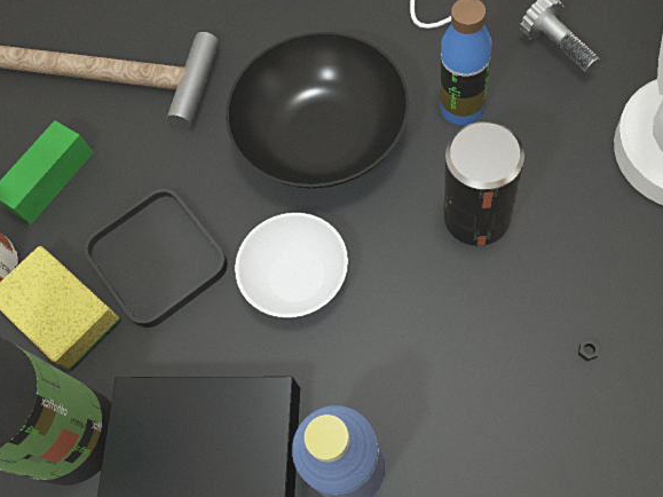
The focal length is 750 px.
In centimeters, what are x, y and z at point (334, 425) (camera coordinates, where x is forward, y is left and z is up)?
(51.3, -0.3, -12.2)

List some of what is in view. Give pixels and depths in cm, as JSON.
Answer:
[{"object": "hammer", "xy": [96, 69], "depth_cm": 83.7}, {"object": "bottle", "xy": [465, 63], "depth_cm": 68.8}, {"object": "bowl", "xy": [291, 265], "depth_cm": 73.2}, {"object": "sponge", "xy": [54, 308], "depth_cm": 70.8}]

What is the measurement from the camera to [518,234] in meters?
0.720

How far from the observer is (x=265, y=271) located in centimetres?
73.0

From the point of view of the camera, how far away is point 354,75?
31.40 inches

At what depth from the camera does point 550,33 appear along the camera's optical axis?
0.779m

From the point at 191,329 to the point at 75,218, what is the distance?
0.183 meters

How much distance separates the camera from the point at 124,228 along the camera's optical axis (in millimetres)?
773

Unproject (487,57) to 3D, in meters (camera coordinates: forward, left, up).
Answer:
(0.693, -0.146, 0.178)

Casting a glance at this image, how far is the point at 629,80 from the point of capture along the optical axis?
77.5 cm

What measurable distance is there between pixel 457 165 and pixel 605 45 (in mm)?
301

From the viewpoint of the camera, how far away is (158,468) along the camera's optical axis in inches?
24.66

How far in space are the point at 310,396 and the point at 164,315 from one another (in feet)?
0.535

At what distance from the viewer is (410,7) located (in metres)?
0.846
